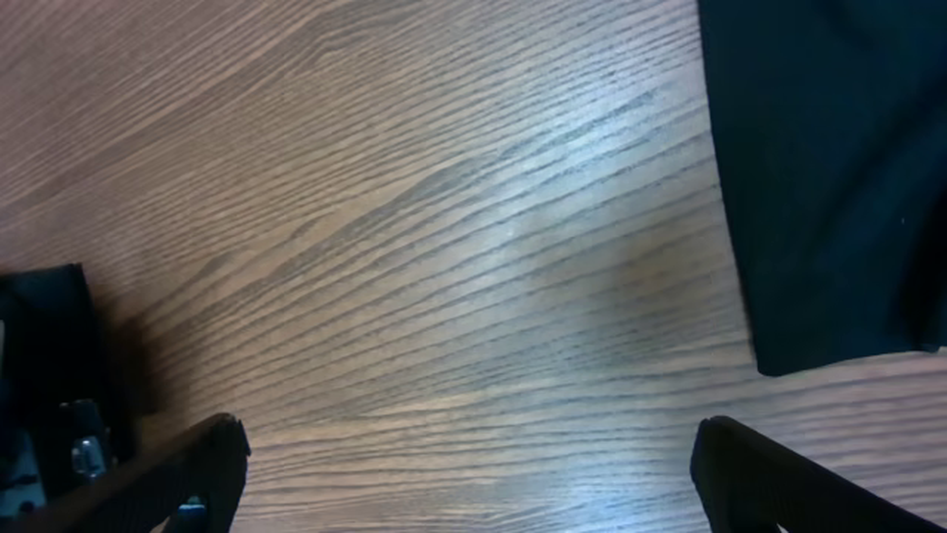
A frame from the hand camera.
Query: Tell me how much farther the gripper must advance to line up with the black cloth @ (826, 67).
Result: 5.5 inches
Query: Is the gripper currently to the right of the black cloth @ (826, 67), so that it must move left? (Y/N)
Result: N
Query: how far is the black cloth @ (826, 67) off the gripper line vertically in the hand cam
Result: 2.5 inches up
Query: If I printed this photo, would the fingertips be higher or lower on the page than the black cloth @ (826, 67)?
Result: lower
